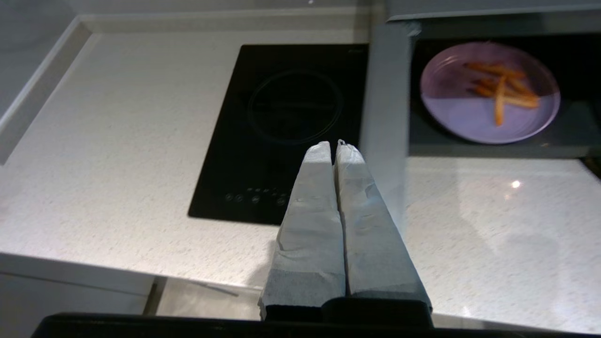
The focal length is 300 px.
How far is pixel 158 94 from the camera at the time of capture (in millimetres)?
693

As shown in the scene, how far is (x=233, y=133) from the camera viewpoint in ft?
1.959

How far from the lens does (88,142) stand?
2.157 feet

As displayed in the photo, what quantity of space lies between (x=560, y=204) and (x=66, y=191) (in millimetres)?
874

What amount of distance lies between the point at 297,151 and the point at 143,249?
0.317 meters

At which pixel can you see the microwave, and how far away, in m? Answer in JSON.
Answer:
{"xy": [489, 28], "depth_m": 0.267}

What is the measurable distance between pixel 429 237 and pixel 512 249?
11.2 cm

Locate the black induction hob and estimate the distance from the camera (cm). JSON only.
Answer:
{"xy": [281, 127], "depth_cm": 58.3}

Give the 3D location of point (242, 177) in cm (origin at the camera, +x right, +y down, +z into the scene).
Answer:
(-10.7, 1.5, 54.6)

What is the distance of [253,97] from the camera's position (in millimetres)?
633

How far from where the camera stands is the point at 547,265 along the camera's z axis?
41.2cm

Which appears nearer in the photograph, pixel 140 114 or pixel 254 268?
pixel 254 268

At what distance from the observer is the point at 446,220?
45.9 centimetres

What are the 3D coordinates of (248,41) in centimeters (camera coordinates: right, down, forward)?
(-13.0, -30.8, 72.8)

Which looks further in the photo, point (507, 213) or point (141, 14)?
point (141, 14)

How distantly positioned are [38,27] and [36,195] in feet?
1.417

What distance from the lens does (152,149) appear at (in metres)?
0.617

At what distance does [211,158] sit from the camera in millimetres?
577

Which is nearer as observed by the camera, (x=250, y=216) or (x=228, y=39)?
(x=250, y=216)
